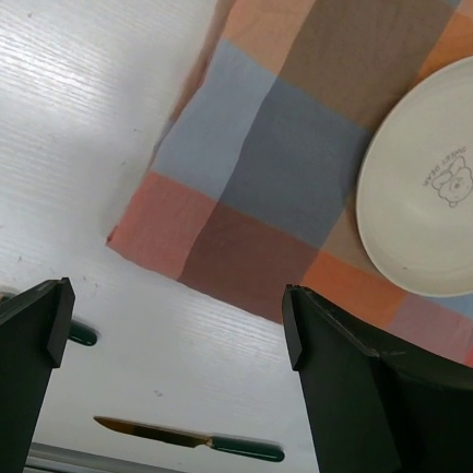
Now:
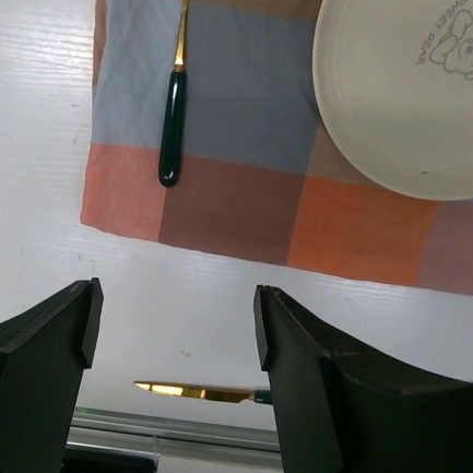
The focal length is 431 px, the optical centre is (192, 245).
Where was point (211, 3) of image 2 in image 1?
[295, 86]
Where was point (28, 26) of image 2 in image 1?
[121, 42]
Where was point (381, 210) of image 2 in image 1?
[366, 291]
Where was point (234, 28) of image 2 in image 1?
[305, 113]
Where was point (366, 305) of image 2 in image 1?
hidden
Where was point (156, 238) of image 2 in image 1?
[176, 277]
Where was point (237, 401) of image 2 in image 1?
[193, 446]
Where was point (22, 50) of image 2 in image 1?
[104, 61]
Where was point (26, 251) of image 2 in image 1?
[25, 261]
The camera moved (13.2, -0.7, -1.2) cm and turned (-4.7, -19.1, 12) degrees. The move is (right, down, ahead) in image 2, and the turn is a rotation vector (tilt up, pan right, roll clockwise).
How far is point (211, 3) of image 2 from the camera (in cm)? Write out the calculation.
Match in image 1: (295, 86)
Lens distortion: small
Corrected for the turn = (295, 86) rotated by (4.7, 19.1, -12) degrees = (425, -20)
Disparity in x = 425 - 211 = 214 px
Pixels from centre = 425 - 192 = 233 px
Depth = (focal length · move right - pixels from centre · move ahead) / disparity = (431 · 13.2 - 233 · (-1.2)) / 214 = (5689.2 - (-279.6)) / 214 = 5968.8 / 214 = 27.9 cm
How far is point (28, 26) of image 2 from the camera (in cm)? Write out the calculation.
Match in image 1: (121, 42)
Lens distortion: small
Corrected for the turn = (121, 42) rotated by (4.7, 19.1, -12) degrees = (219, 5)
Disparity in x = 219 - 28 = 191 px
Pixels from centre = 219 - 192 = 27 px
Depth = (focal length · move right - pixels from centre · move ahead) / disparity = (431 · 13.2 - 27 · (-1.2)) / 191 = (5689.2 - (-32.4)) / 191 = 5721.6 / 191 = 30.0 cm
